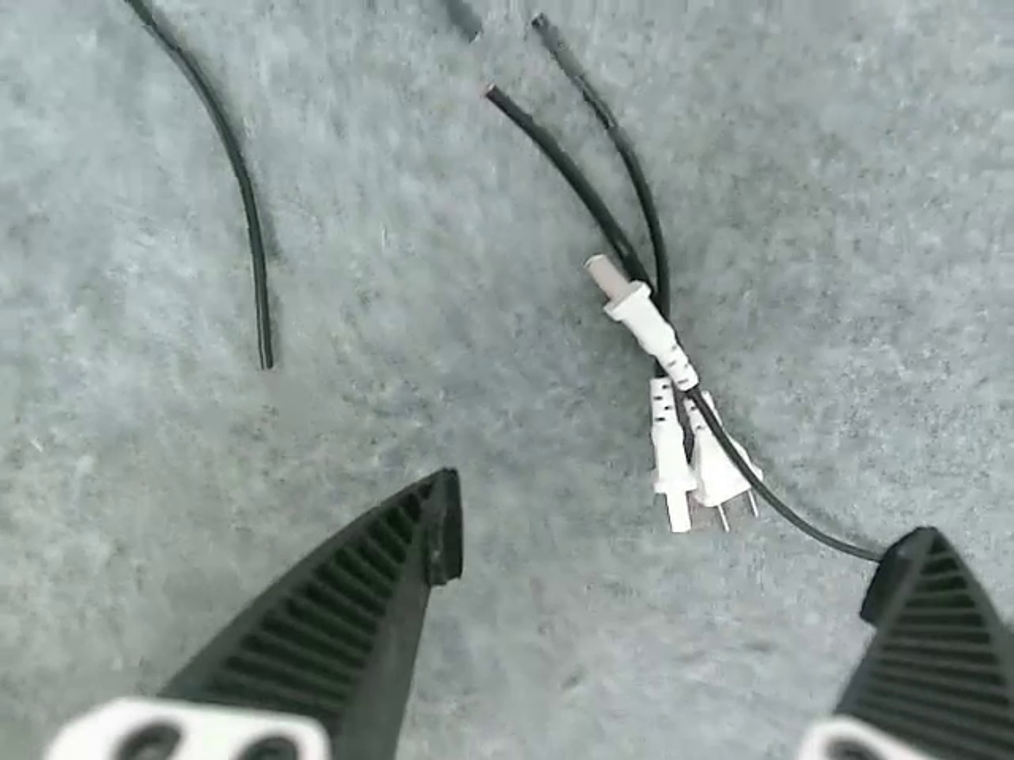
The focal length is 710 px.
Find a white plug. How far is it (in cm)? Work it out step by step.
Pixel: (674, 478)
Endpoints: (671, 380), (676, 530)
Size in the image = sqrt((676 - 671)^2 + (530 - 380)^2) = 150 px
Physical size: about 5.2 cm
Distance = focal length * physical size / size in the image = 710 * 5.2 / 150 = 24.6 cm
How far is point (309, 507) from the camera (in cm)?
23.5
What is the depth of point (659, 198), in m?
0.247
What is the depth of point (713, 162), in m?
0.249
